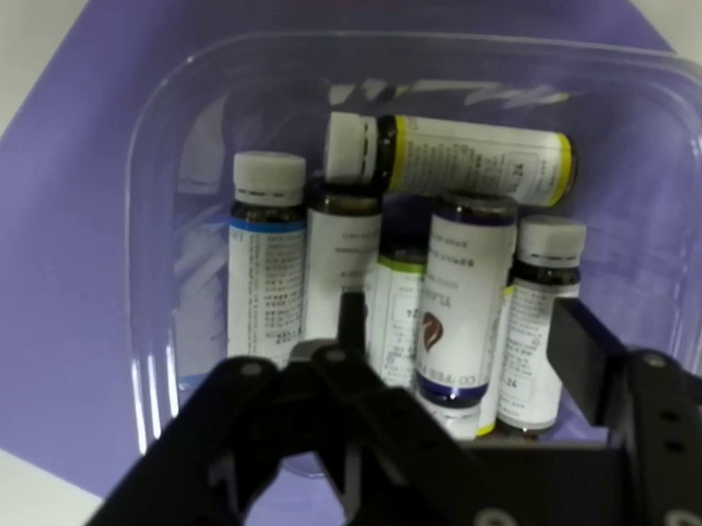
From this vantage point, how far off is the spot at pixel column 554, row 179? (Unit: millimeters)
163 mm
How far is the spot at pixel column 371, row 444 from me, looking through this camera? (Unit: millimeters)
90 mm
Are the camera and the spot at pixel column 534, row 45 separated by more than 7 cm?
Yes
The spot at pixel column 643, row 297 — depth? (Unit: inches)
8.2 in
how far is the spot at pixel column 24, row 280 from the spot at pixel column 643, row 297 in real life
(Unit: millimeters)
226 mm
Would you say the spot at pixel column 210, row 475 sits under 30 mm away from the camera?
No
